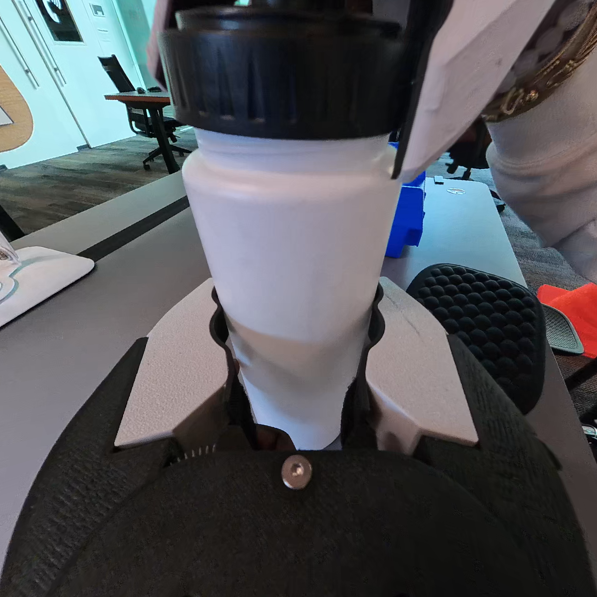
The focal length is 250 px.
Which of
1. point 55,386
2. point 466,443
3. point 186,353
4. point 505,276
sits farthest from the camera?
point 505,276

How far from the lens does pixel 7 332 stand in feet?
0.902

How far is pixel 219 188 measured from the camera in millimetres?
63

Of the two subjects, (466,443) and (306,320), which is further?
(306,320)

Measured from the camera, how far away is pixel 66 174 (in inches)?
117.39

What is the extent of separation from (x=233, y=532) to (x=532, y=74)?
8.80 inches

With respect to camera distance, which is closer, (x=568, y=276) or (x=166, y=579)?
(x=166, y=579)

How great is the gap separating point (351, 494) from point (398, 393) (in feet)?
0.097

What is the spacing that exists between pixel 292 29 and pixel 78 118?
552.1 cm

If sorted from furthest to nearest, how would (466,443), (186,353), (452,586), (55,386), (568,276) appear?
(568,276), (55,386), (186,353), (466,443), (452,586)

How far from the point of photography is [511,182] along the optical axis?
20.3 centimetres

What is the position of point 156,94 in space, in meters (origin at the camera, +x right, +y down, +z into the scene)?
(-1.122, -1.602, 1.988)

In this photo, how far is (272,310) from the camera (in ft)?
0.276

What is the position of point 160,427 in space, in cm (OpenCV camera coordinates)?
(-3.3, 3.1, 6.1)

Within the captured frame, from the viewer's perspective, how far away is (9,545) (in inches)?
5.91

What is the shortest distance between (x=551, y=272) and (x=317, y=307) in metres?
2.001

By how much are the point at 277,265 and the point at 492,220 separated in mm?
509

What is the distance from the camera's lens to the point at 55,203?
7.718 ft

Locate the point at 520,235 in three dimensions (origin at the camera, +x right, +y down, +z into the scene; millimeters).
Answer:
(1539, -436, 1759)

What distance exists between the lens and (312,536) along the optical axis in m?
0.042

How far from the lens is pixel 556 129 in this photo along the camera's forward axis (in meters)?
0.160

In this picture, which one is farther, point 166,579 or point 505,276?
point 505,276

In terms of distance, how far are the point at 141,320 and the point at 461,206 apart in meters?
0.557
